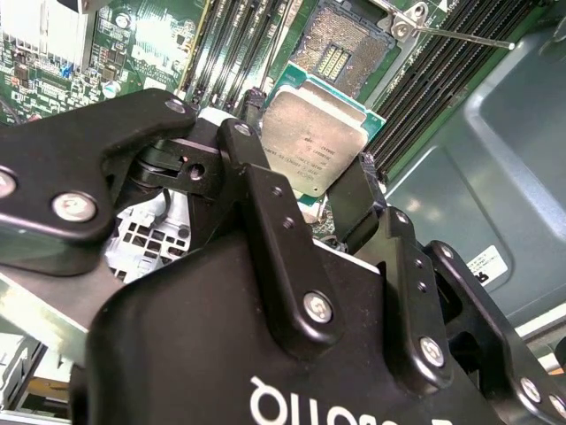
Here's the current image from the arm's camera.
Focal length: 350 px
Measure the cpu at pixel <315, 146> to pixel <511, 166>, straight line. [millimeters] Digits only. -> 114
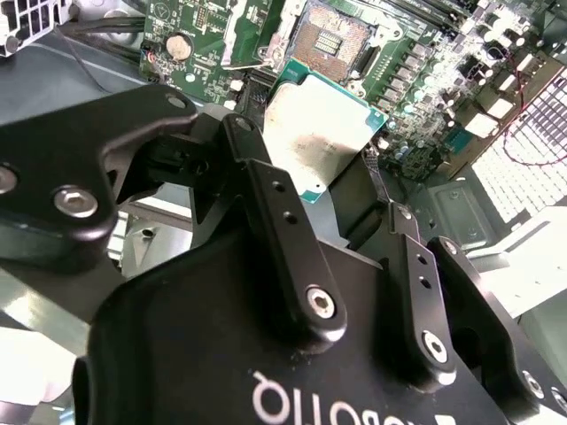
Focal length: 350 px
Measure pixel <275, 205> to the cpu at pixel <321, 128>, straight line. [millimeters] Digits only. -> 72
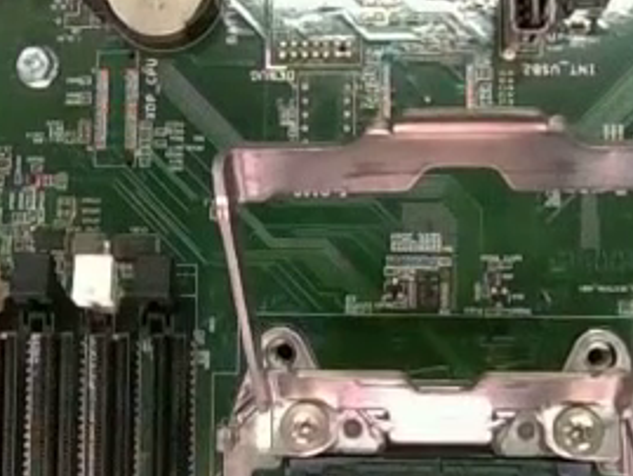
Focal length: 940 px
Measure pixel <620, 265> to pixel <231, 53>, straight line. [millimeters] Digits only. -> 79
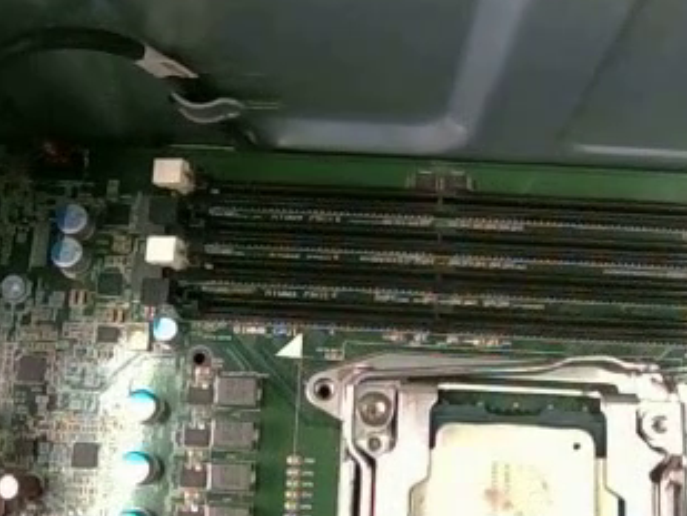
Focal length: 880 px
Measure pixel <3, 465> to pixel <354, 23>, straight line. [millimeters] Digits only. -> 137
